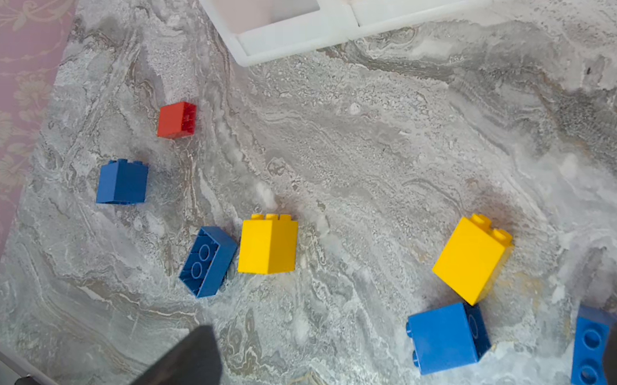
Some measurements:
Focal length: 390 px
1. Estimate how far from the lens the spot at (149,339) is. Give it in centimetres.
46.3 centimeters or so.
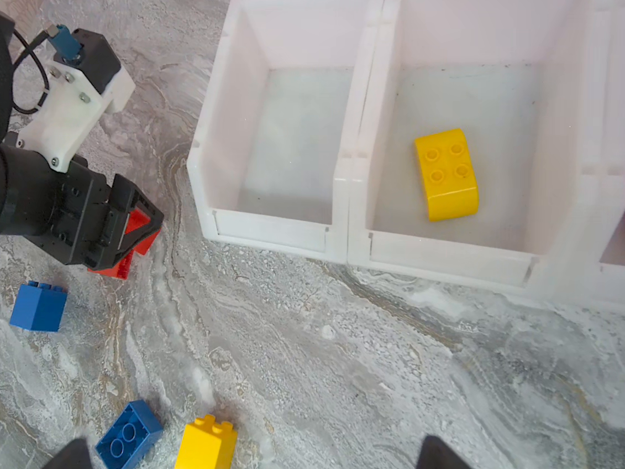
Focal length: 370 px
2. Estimate how far from the lens the spot at (1,393) is. Give it in centimetres.
33.9 centimeters or so.
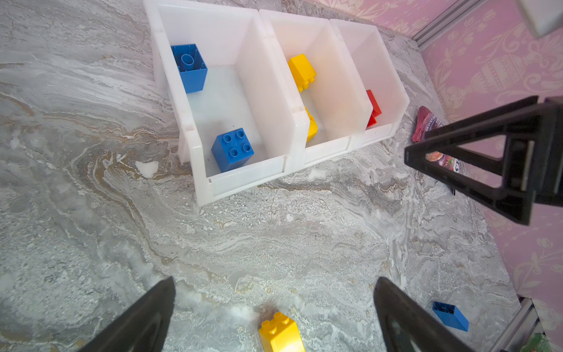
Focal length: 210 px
3. Estimate how far from the lens the spot at (28,261) is. Give it in centimetres.
15.9 centimeters or so.
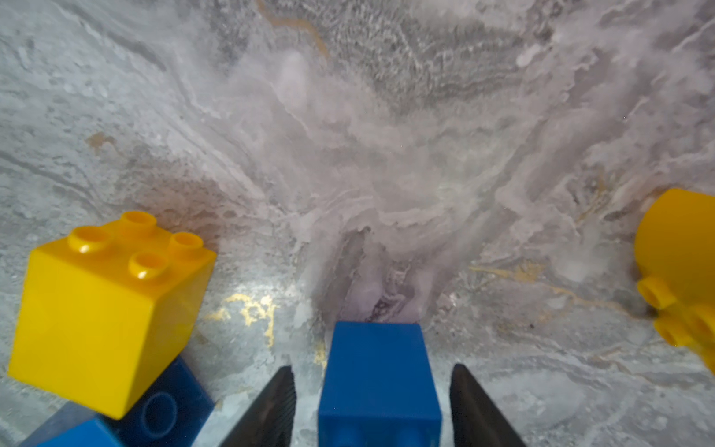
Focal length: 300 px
4. Estimate how far from the lens the spot at (496,286) is. Give it in centimetres.
10.6 centimeters or so.
